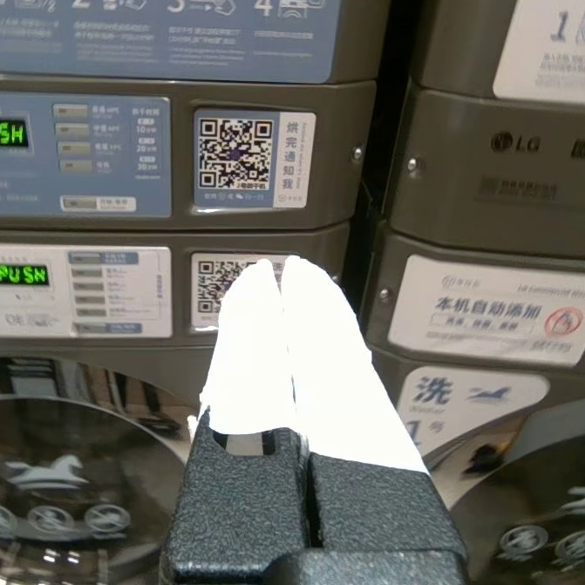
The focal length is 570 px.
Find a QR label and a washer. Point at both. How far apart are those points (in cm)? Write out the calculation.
QR label: at (235, 139), depth: about 47.8 cm
Washer: at (584, 374), depth: about 59.0 cm
Difference across the image: about 42.2 cm
Depth difference = 59.0 - 47.8 = 11.2 cm
Total distance = sqrt(difference across the image^2 + depth difference^2) = sqrt(42.2^2 + 11.2^2) = 43.7 cm
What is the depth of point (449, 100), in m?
0.457
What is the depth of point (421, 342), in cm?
58.0
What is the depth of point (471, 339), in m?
0.572
